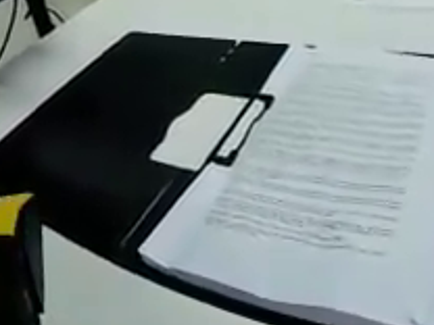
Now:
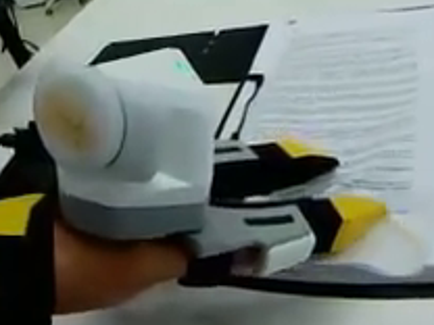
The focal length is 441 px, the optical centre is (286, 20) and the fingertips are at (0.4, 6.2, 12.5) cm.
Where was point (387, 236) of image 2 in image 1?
[359, 282]
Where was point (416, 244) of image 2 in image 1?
[385, 297]
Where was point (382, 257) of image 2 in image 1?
[351, 303]
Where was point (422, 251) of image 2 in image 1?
[390, 304]
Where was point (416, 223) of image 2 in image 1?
[389, 276]
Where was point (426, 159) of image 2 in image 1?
[413, 213]
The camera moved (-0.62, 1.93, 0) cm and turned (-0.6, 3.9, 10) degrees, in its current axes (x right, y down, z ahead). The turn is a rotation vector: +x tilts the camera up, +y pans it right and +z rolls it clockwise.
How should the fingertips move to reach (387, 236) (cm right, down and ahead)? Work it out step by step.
Same point in image 1: (359, 282)
Lens distortion: too large to triangulate
Depth ≈ 23.4 cm
Right of the camera ≈ 5.9 cm
Down from the camera ≈ 12.8 cm
Offset = (right, down, depth) - fingertips = (5.9, 12.8, 23.4) - (0.4, 6.2, 12.5) = (5.5, 6.6, 10.9) cm
Between the fingers? no
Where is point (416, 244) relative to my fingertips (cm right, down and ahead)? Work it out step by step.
Same point in image 1: (385, 297)
Lens distortion: too large to triangulate
Depth ≈ 22.3 cm
Right of the camera ≈ 7.5 cm
Down from the camera ≈ 12.9 cm
Offset = (right, down, depth) - fingertips = (7.5, 12.9, 22.3) - (0.4, 6.2, 12.5) = (7.1, 6.7, 9.8) cm
Between the fingers? no
